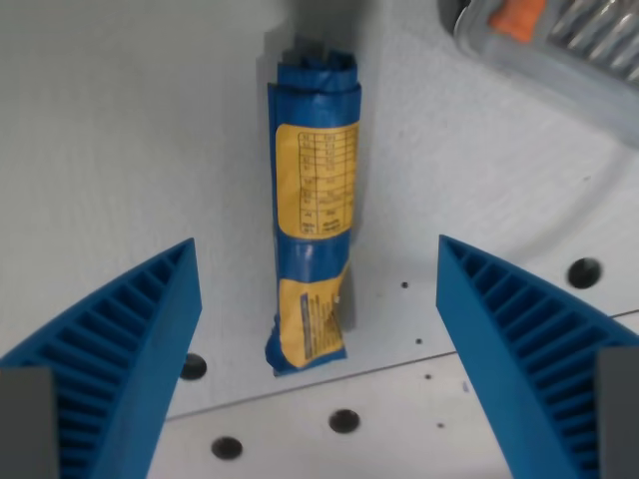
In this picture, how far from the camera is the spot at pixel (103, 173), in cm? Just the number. 27.7
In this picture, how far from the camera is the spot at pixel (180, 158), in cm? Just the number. 27.5
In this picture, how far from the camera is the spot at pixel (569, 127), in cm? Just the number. 27.3
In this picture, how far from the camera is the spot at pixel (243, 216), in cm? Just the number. 28.9
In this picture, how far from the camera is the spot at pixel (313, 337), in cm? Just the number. 28.5
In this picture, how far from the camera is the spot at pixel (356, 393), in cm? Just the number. 34.2
